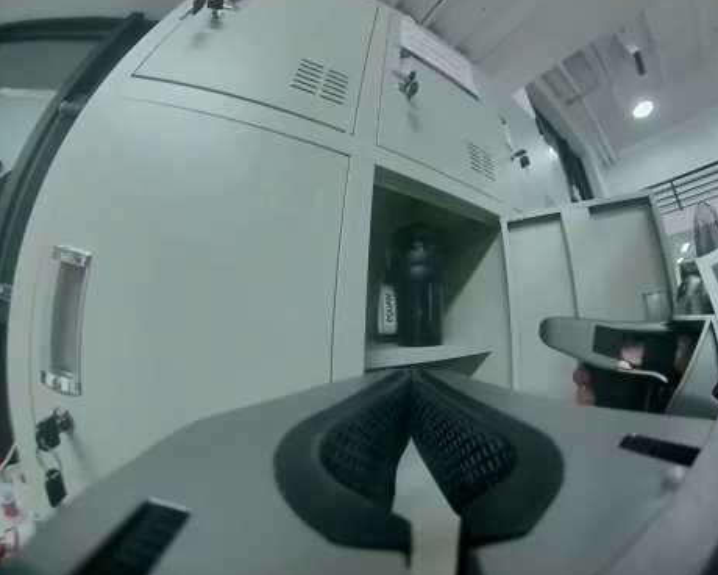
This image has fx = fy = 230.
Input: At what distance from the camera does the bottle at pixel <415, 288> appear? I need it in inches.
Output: ~14.8 in
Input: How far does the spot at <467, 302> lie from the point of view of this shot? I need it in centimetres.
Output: ~43.6 cm
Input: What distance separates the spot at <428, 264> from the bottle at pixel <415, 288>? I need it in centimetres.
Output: ~4.4 cm
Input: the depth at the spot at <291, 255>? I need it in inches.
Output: ~8.2 in
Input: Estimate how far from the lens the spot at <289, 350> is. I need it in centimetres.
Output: ~20.0 cm
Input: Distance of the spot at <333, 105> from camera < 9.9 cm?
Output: No
